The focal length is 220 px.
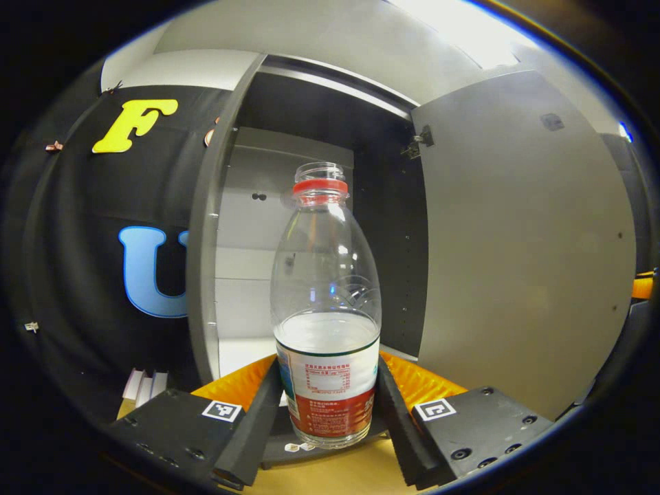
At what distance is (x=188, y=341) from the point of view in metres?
0.489

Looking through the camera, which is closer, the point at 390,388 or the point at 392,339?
the point at 390,388

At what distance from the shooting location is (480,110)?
250 millimetres

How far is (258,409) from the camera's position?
7.5 centimetres

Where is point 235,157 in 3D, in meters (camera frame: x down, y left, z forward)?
(-0.231, 0.210, 0.422)

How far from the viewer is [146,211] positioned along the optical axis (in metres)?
0.469

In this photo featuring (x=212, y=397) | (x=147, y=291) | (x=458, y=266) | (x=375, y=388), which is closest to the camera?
(x=212, y=397)

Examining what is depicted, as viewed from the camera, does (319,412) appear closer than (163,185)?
Yes

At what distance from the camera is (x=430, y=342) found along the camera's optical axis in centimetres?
36.0

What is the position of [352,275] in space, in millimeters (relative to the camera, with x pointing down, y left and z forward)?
(16, -11, 110)

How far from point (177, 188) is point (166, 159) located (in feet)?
0.459

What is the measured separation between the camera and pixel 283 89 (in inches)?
11.92

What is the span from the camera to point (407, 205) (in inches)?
17.87

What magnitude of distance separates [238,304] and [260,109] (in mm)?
475

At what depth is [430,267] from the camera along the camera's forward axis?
385 mm

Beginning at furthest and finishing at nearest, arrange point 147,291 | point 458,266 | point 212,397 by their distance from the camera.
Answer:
point 147,291, point 458,266, point 212,397

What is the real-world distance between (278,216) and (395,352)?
17.30 inches

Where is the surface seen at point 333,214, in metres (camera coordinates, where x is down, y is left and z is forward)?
(-0.020, -0.002, 0.118)

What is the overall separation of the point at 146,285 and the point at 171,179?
368 millimetres

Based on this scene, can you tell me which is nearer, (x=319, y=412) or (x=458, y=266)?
(x=319, y=412)

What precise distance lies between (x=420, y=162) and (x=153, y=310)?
801mm

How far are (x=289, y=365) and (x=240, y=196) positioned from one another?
41.5 centimetres

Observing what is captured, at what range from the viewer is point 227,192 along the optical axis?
41.4 cm
